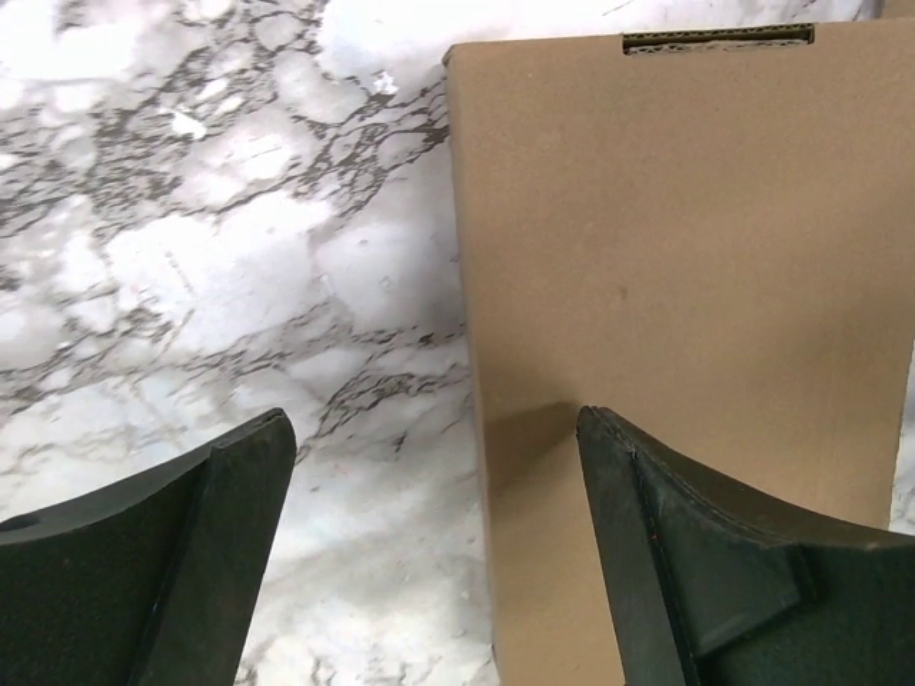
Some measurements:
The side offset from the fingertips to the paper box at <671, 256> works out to sixty-two millimetres right.
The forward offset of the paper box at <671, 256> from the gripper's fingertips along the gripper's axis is thirty-one millimetres.
